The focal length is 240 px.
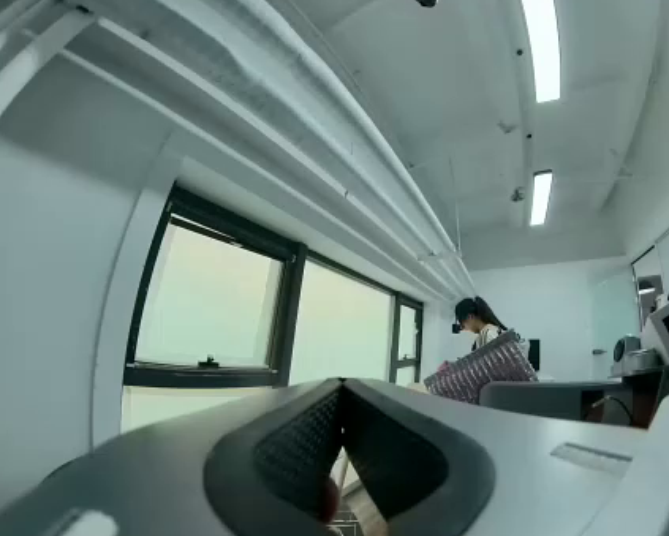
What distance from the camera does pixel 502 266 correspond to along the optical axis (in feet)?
12.026

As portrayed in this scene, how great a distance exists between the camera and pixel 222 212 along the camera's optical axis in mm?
1212

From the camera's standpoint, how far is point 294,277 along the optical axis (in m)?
1.556

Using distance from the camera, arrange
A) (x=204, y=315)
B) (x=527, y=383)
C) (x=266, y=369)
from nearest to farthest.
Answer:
(x=527, y=383) → (x=204, y=315) → (x=266, y=369)

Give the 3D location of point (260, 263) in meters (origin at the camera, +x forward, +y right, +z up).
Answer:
(1.473, -0.469, 0.029)

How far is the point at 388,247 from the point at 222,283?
1.413 metres

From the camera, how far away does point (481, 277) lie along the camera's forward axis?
3.814 m

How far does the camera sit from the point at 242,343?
52.48 inches

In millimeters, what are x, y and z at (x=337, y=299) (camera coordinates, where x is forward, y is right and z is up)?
(2056, 27, -275)

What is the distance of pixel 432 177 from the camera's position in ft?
9.501

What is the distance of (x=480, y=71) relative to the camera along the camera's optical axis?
1454 mm

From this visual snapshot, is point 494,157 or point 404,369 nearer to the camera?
point 494,157

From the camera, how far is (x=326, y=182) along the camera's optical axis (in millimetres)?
1329

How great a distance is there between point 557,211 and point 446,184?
86.47 inches

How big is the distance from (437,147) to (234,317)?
8.597 ft

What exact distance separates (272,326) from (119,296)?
0.959 metres

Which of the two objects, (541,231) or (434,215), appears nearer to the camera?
(434,215)

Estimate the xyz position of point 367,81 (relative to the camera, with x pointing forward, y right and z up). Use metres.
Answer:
(1.761, 0.283, 1.643)

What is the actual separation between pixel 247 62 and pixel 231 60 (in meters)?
0.060

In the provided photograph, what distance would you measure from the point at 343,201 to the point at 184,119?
3.291 feet

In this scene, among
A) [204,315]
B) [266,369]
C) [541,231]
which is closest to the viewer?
[204,315]

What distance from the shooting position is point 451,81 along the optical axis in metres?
1.613

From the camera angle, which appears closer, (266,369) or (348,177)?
(348,177)
